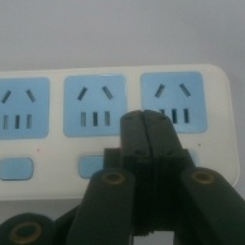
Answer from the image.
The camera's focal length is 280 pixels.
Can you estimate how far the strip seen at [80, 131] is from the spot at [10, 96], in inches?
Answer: About 1.7 inches apart.
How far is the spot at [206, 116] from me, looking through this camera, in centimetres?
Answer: 14.8 centimetres from the camera.
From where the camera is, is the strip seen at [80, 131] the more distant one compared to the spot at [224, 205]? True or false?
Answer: true
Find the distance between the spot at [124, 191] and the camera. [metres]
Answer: About 0.069 metres.
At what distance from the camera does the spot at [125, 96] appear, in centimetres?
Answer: It's about 15.0 centimetres away.
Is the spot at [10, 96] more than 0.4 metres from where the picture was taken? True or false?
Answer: false
